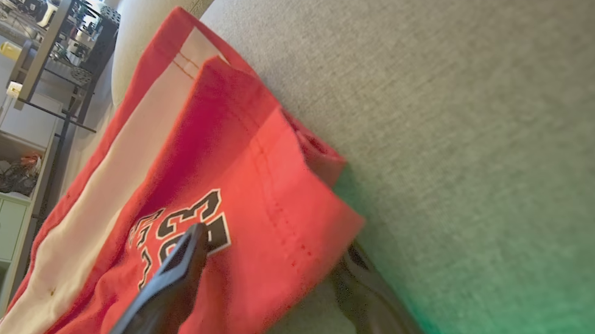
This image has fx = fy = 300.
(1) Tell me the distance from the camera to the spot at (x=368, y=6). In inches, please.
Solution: 4.5 inches.
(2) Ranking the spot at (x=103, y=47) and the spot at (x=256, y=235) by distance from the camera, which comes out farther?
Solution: The spot at (x=103, y=47).
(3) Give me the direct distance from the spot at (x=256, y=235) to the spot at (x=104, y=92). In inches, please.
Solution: 86.3 inches.
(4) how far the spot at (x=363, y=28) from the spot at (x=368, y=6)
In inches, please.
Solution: 0.4 inches.
